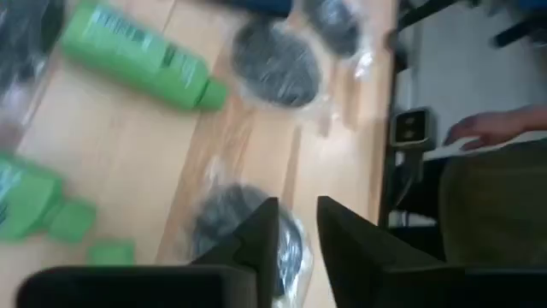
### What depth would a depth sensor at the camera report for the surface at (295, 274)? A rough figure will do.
228 mm.

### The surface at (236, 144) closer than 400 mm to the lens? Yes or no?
Yes

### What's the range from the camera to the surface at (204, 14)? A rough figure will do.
Its depth is about 223 mm.

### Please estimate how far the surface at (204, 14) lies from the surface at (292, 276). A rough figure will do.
I'd say 225 mm.

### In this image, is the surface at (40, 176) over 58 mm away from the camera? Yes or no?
Yes

